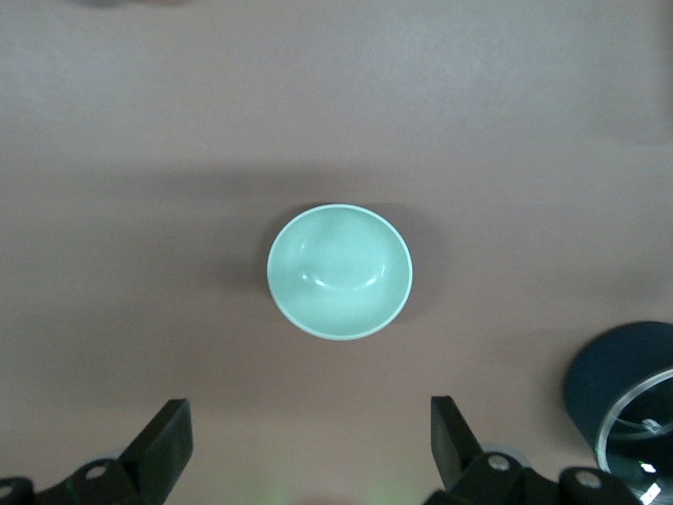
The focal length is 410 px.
What distance is pixel (308, 101) from the camera at? Tell me briefly. -> About 37.6 cm from the camera.
Could you estimate how far pixel (83, 77) is from the camera? Tell me briefly. -> Roughly 38.3 cm from the viewpoint.
Taking pixel (434, 266) as the closer one, how much farther is pixel (87, 366)? Tell me briefly. -> About 7.2 cm.
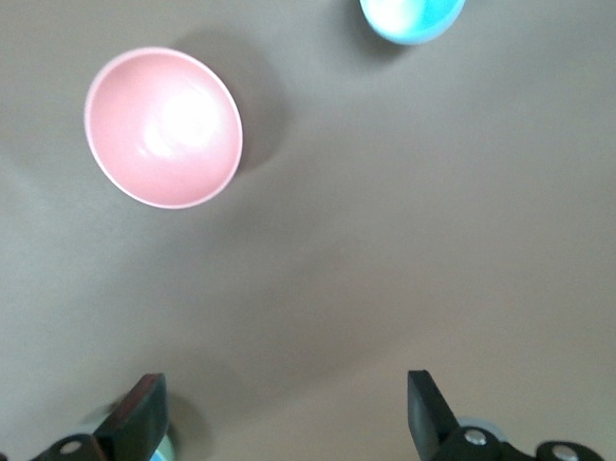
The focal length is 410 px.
What distance is pixel (34, 227) from the camera at? Tell me briefly. -> About 45.0 cm from the camera.
Could you estimate how far pixel (517, 353) is from the camera? Tell me briefly. -> Roughly 47.3 cm from the viewpoint.
